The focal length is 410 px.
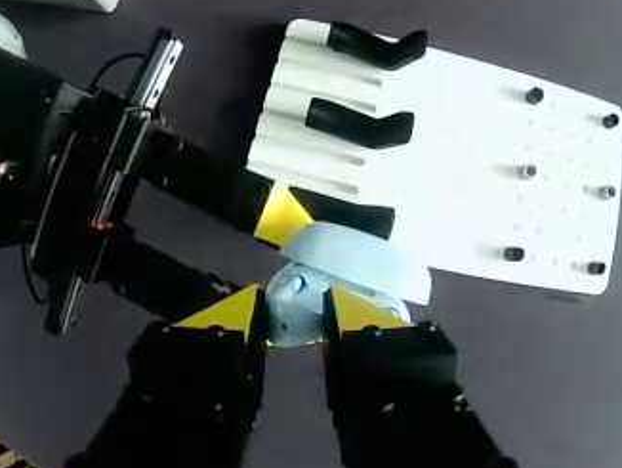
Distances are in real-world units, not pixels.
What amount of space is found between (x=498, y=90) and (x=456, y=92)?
36 millimetres

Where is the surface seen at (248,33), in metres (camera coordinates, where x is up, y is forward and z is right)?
(0.156, 0.287, -0.050)

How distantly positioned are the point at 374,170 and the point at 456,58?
110mm

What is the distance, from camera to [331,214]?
24.8 cm

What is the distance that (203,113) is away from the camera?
28.7cm

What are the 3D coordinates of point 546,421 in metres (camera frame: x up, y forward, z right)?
(-0.168, 0.270, 0.191)

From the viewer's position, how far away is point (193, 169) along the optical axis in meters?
0.136

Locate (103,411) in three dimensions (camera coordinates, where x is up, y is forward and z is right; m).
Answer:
(-0.160, 0.287, -0.169)

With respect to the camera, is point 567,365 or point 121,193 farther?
point 567,365

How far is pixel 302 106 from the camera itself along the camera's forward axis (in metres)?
0.275

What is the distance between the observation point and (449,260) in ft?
0.885

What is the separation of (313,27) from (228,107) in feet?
0.295

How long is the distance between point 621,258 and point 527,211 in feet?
0.364

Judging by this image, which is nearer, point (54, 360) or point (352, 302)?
point (352, 302)

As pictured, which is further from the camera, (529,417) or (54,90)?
(529,417)

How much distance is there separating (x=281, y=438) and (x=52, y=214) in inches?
9.14

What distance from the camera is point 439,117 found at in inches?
10.64

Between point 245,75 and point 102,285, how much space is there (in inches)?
7.89

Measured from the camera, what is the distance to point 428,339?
0.289 ft

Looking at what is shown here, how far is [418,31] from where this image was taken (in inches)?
9.30

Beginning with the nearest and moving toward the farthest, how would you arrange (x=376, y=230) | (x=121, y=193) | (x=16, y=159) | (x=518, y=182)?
(x=16, y=159), (x=121, y=193), (x=376, y=230), (x=518, y=182)

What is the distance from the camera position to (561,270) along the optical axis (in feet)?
0.869

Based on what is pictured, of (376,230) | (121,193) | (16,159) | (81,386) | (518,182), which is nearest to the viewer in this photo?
(16,159)
